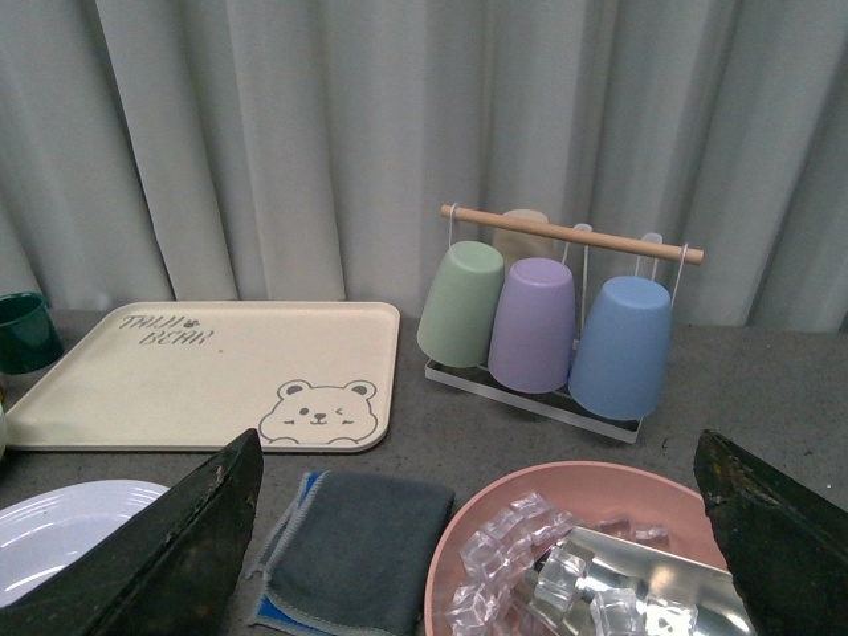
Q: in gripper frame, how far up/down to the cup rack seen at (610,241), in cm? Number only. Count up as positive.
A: -10.8
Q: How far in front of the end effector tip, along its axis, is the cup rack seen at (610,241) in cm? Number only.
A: 38.5
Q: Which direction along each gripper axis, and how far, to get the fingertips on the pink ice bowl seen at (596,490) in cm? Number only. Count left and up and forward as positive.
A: -10.5, -19.9, +17.0
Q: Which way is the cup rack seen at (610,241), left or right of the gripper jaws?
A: right
